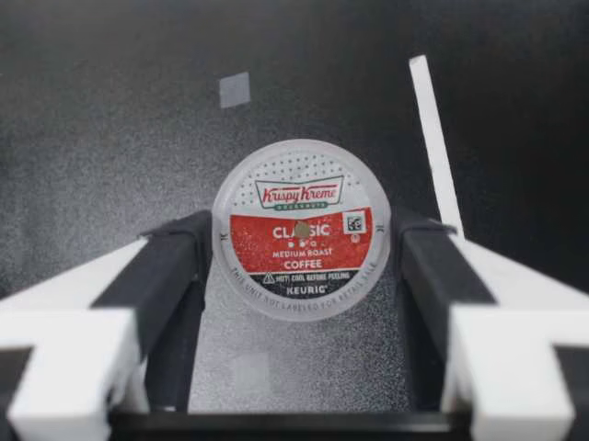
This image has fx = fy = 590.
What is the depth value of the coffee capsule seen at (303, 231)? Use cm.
12.5 cm
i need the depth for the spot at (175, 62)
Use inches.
14.5 in
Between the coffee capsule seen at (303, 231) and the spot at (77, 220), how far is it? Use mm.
254 mm
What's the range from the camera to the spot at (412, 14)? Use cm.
33.0 cm
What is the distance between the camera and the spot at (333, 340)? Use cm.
27.4 cm
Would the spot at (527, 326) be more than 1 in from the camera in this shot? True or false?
True
